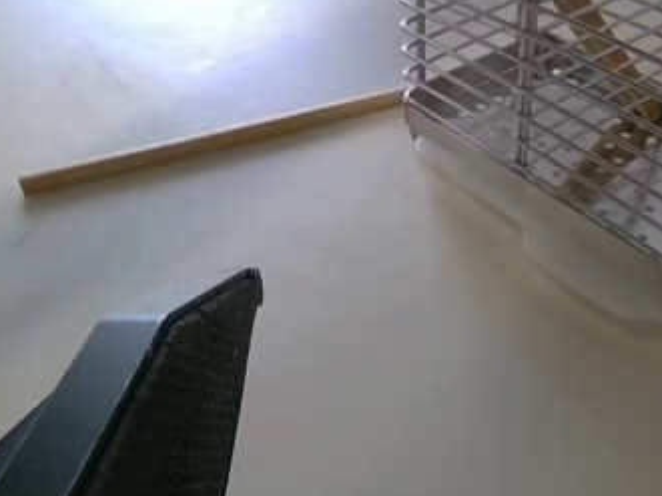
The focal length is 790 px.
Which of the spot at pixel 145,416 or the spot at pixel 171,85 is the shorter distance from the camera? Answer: The spot at pixel 145,416 is nearer the lens.
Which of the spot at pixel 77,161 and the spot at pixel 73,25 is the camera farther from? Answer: It's the spot at pixel 73,25.
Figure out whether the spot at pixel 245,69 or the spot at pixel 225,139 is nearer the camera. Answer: The spot at pixel 225,139 is nearer the lens.
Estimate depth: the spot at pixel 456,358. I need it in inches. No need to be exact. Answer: Around 10 in.
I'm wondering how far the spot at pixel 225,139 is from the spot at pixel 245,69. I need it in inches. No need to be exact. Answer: That's roughly 3 in.
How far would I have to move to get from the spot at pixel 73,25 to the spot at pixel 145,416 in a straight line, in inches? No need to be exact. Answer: approx 16 in
